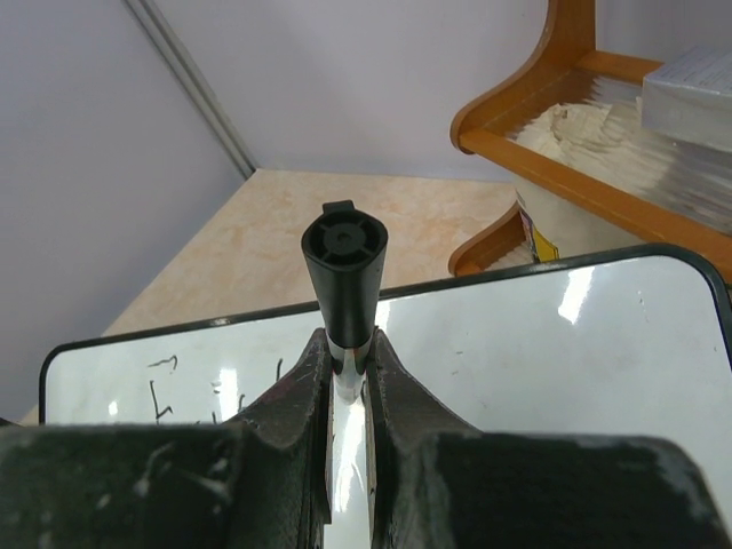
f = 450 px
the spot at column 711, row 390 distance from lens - 7.3 inches
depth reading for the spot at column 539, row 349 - 8.4 inches
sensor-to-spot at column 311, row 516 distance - 3.0 inches
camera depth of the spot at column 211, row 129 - 31.5 inches
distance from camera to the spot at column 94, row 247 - 27.0 inches
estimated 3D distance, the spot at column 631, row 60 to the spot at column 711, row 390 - 11.3 inches
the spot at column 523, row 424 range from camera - 8.3 inches
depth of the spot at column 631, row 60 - 13.9 inches
